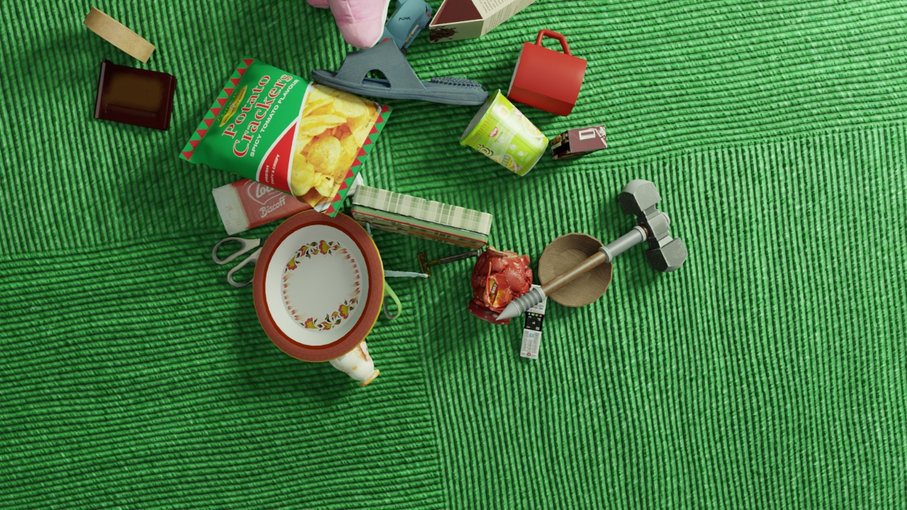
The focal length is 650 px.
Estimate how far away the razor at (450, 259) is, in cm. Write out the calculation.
Edges: (417, 256), (481, 253)
Real span across the line of sight ≈ 9.9 cm
Span in the image = √((481 − 417)² + (256 − 253)²) = 64 px
Distance from the camera = focal length × real span ÷ span in the image = 650 × 9.9 ÷ 64 = 100.5 cm
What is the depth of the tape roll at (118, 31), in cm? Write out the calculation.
Edges: (87, 15), (150, 55)
Real span across the line of sight ≈ 11.1 cm
Span in the image = √((150 − 87)² + (55 − 15)²) = 75 px
Distance from the camera = focal length × real span ÷ span in the image = 650 × 11.1 ÷ 75 = 96.2 cm
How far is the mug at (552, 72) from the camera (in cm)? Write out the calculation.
Edges: (561, 34), (538, 109)
Real span across the line of sight ≈ 11.8 cm
Span in the image = √((561 − 538)² + (109 − 34)²) = 78 px
Distance from the camera = focal length × real span ÷ span in the image = 650 × 11.8 ÷ 78 = 98.3 cm
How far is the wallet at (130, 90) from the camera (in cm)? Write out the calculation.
Edges: (97, 89), (173, 102)
Real span across the line of sight ≈ 11.7 cm
Span in the image = √((173 − 97)² + (102 − 89)²) = 77 px
Distance from the camera = focal length × real span ÷ span in the image = 650 × 11.7 ÷ 77 = 98.8 cm
